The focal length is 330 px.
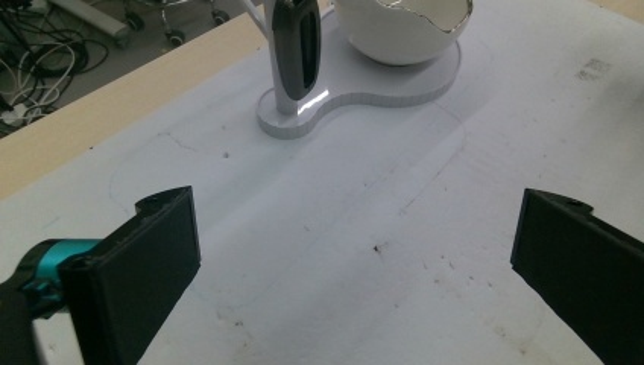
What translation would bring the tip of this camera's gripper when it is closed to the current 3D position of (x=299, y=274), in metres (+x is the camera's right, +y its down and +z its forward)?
(-0.026, 0.061, 0.133)

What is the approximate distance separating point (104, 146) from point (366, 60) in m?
0.271

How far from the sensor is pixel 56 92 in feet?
3.863

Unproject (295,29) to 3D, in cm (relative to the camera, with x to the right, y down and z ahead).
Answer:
(-1.9, -10.6, 22.9)

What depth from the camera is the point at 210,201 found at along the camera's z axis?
0.275 metres

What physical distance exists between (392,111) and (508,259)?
17.0cm

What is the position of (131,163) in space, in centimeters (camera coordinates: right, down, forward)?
(-16.9, -1.7, 29.0)

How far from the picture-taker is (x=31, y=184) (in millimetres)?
276

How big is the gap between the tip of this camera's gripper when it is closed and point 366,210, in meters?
0.165

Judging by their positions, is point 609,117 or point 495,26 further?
point 495,26

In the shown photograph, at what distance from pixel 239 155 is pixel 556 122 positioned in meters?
0.321

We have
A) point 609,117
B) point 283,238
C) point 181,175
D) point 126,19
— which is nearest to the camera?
point 283,238

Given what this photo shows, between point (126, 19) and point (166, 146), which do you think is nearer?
point (166, 146)

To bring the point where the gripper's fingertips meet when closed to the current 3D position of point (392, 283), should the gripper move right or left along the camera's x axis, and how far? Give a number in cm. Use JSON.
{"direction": "right", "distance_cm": 4.3}

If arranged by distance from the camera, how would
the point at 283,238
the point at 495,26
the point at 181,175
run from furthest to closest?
the point at 495,26 → the point at 181,175 → the point at 283,238

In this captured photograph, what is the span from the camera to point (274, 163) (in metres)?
0.297

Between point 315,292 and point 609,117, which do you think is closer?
point 315,292

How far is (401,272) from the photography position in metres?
0.250

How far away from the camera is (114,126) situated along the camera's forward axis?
1.088 feet

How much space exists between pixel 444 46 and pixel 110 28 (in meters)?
1.483

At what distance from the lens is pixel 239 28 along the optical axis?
0.418 m

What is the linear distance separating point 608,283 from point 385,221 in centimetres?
20.6

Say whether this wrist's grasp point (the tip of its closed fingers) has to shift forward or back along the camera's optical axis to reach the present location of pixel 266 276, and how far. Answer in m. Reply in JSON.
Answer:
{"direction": "forward", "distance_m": 0.131}

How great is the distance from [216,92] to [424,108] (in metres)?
0.214

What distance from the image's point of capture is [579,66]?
0.383 meters

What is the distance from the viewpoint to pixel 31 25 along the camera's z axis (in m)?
1.340

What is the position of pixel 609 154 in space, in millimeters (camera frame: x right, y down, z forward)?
(279, -27, 317)
